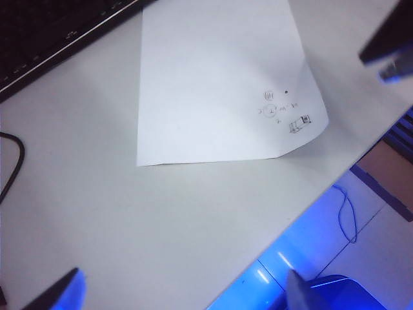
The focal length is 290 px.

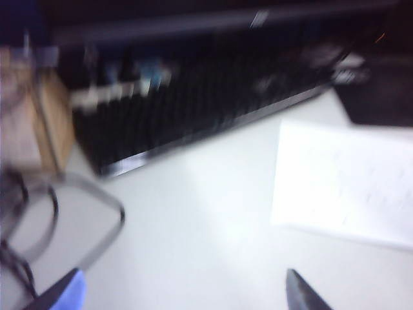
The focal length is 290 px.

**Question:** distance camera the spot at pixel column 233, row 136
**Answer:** approximately 453 millimeters

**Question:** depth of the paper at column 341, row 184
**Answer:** approximately 389 millimeters

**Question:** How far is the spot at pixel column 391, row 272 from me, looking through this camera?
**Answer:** approximately 303 millimeters

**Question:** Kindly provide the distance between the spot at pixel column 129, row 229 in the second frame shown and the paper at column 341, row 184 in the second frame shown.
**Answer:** approximately 274 millimeters

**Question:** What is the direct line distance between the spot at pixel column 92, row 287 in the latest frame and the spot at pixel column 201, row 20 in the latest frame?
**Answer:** approximately 360 millimeters

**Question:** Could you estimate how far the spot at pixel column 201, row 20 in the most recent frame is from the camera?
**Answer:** approximately 418 millimeters

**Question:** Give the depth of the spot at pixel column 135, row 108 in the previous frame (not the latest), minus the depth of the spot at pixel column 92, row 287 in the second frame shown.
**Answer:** 46 millimeters

